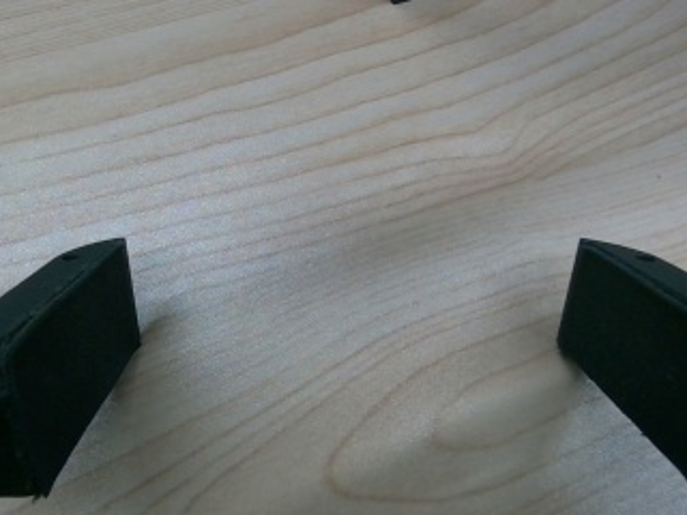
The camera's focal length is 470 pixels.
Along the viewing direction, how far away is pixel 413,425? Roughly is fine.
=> roughly 4 inches
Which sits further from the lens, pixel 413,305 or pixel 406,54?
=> pixel 406,54
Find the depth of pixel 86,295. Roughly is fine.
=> roughly 3 inches
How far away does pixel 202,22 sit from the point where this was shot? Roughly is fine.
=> roughly 5 inches
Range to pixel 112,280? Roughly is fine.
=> roughly 3 inches
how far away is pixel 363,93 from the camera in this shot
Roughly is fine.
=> roughly 5 inches
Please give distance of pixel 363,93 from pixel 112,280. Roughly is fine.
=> roughly 3 inches
